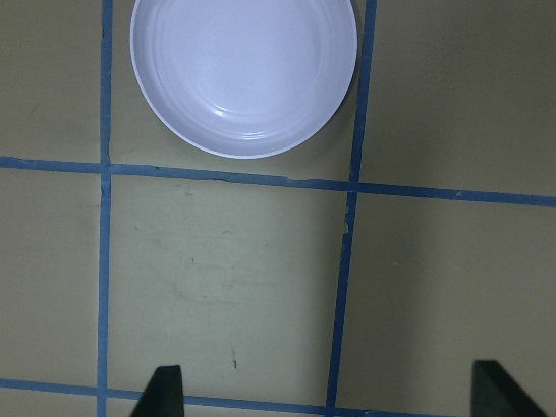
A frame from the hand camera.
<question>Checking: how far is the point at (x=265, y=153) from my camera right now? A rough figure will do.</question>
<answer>17 inches</answer>
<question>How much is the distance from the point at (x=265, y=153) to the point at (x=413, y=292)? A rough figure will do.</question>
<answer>8 inches</answer>
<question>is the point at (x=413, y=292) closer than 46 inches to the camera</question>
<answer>yes</answer>
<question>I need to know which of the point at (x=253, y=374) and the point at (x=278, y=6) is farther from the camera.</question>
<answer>the point at (x=253, y=374)</answer>
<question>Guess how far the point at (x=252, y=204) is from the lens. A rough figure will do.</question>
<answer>18 inches</answer>
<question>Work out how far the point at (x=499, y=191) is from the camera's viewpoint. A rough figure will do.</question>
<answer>18 inches</answer>
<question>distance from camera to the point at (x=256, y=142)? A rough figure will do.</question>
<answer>18 inches</answer>
